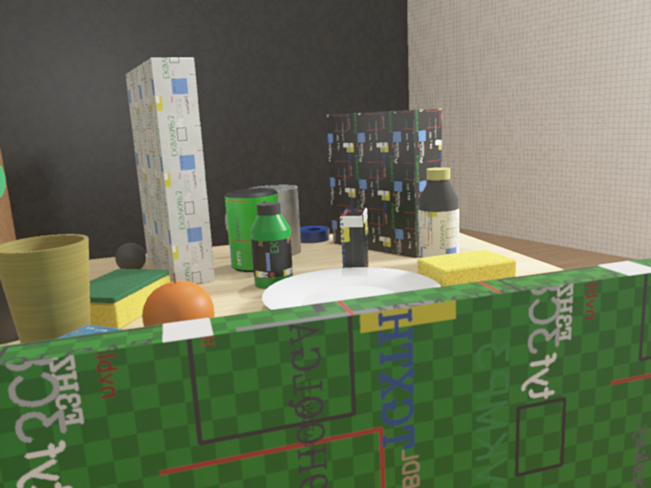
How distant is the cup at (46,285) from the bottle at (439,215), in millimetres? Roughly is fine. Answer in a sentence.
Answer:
The distance separating the bottle at (439,215) and the cup at (46,285) is roughly 465 mm.
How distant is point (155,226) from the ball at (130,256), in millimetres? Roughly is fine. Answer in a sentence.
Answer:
The distance separating the ball at (130,256) and point (155,226) is roughly 54 mm.
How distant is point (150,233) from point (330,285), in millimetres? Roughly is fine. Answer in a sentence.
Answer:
The distance separating point (330,285) and point (150,233) is roughly 320 mm.
